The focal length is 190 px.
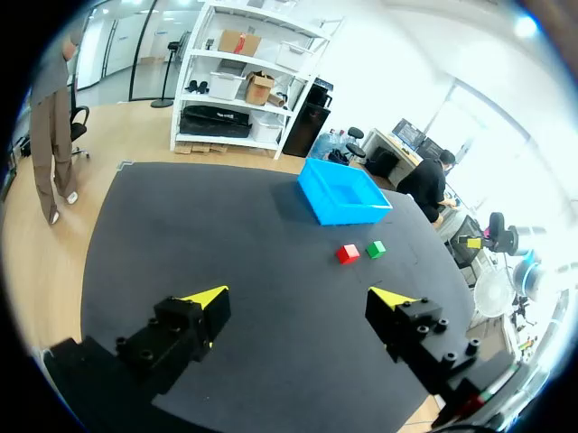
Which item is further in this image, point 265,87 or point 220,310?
point 265,87

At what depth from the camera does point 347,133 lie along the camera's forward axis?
2356mm

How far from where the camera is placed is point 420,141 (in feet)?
7.157

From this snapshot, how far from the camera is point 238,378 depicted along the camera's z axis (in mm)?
165

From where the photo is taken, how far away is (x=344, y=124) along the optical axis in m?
2.294

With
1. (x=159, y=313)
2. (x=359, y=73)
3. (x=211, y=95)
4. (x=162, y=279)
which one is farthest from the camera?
(x=359, y=73)

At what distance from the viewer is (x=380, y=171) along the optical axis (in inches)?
112.81

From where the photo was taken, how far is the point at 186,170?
356mm

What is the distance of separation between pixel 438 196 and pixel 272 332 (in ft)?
6.984

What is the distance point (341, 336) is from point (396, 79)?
3.125m

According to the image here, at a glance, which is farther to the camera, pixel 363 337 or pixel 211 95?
pixel 211 95

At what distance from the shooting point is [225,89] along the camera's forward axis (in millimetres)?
1172

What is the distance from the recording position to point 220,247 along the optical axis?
0.934 ft

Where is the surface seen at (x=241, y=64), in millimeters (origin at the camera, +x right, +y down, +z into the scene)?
(-481, -1343, 1167)

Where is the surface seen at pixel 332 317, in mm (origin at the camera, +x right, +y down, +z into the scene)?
(58, 160, 279)

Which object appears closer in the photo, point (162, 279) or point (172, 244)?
point (162, 279)

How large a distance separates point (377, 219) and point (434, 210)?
1797mm

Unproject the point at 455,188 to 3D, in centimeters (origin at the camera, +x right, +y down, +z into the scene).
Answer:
(228.5, -47.4, 201.8)

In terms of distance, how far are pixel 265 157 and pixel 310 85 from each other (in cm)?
88.2

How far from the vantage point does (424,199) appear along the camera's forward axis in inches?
66.52

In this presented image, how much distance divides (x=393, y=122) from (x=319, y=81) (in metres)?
1.551

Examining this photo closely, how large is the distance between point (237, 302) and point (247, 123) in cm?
185.6

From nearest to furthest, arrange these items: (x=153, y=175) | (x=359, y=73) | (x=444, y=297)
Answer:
1. (x=153, y=175)
2. (x=444, y=297)
3. (x=359, y=73)
